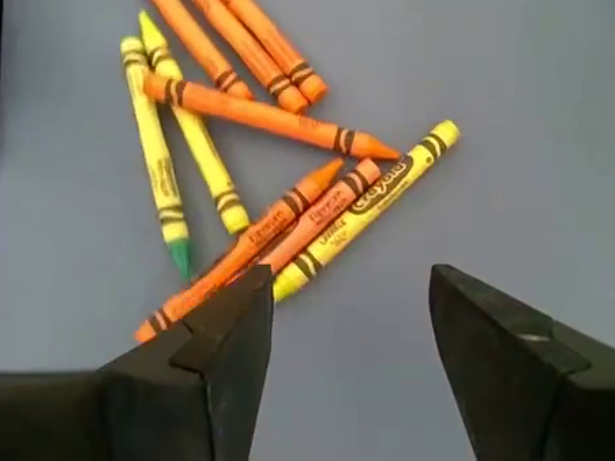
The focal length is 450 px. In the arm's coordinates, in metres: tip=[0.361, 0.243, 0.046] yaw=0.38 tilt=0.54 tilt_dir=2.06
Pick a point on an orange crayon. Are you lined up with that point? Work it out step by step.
Orange crayon: pixel (175, 15)
Going straight down, the gripper lands at: (350, 291)
Error right in the image: about -0.067 m
Error up in the image: about 0.103 m
Image right, in the arm's axes = (cos(yaw), sin(yaw)) = (cos(0.38), sin(0.38)) = (0.929, 0.371)
Image up, in the arm's axes = (-sin(yaw), cos(yaw)) = (-0.371, 0.929)
Move = error right * image right + error up * image up = -0.067 * (0.929, 0.371) + 0.103 * (-0.371, 0.929) = (-0.100, 0.071) m
Goal = tip + move = (0.361, 0.243) + (-0.100, 0.071) = (0.261, 0.314) m
Distance to move = sqrt((-0.100)^2 + 0.071^2) = 0.123 m
Lined up (within 0.02 m)? 0.123 >= 0.02, so no
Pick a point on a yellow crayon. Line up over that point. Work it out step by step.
Yellow crayon: pixel (415, 162)
Going straight down, the gripper lands at: (350, 291)
Error right in the image: about 0.023 m
Error up in the image: about 0.045 m
Image right, in the arm's axes = (cos(yaw), sin(yaw)) = (cos(0.38), sin(0.38)) = (0.929, 0.371)
Image up, in the arm's axes = (-sin(yaw), cos(yaw)) = (-0.371, 0.929)
Move = error right * image right + error up * image up = 0.023 * (0.929, 0.371) + 0.045 * (-0.371, 0.929) = (0.005, 0.050) m
Goal = tip + move = (0.361, 0.243) + (0.005, 0.050) = (0.366, 0.293) m
Distance to move = sqrt(0.005^2 + 0.050^2) = 0.050 m
Already lined up (within 0.02 m)? 0.050 >= 0.02, so no
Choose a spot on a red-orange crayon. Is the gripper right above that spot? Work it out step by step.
Red-orange crayon: pixel (187, 94)
Going straight down, the gripper lands at: (350, 291)
Error right in the image: about -0.057 m
Error up in the image: about 0.068 m
Image right, in the arm's axes = (cos(yaw), sin(yaw)) = (cos(0.38), sin(0.38)) = (0.929, 0.371)
Image up, in the arm's axes = (-sin(yaw), cos(yaw)) = (-0.371, 0.929)
Move = error right * image right + error up * image up = -0.057 * (0.929, 0.371) + 0.068 * (-0.371, 0.929) = (-0.078, 0.042) m
Goal = tip + move = (0.361, 0.243) + (-0.078, 0.042) = (0.283, 0.285) m
Distance to move = sqrt((-0.078)^2 + 0.042^2) = 0.089 m
Lined up (within 0.02 m)? 0.089 >= 0.02, so no
